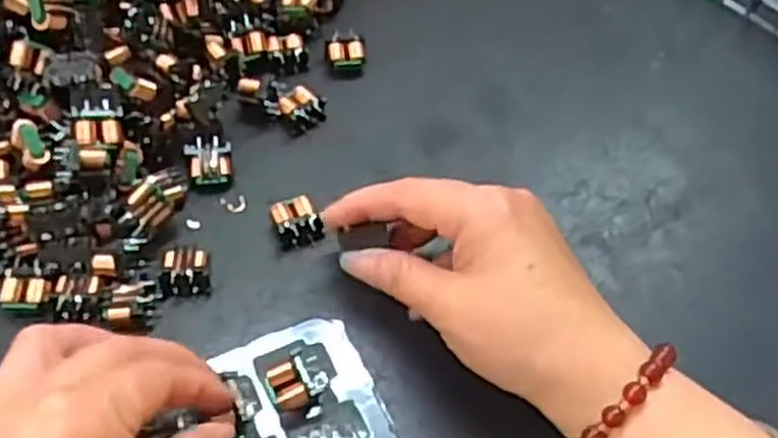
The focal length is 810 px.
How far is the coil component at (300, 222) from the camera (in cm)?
37.5
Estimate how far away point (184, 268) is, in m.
0.35
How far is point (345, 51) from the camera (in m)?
0.43
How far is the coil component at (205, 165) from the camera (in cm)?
38.9
